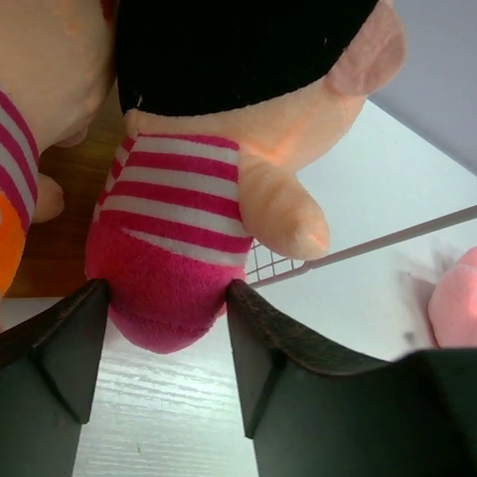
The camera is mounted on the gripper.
- gripper tip distance to the doll seen at column 239, row 93: 74 millimeters
- the wooden board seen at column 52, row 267 lateral offset relative to the gripper: left by 56 millimeters
- the pink animal seen at column 462, row 307 from gripper fingertips: 300 millimeters
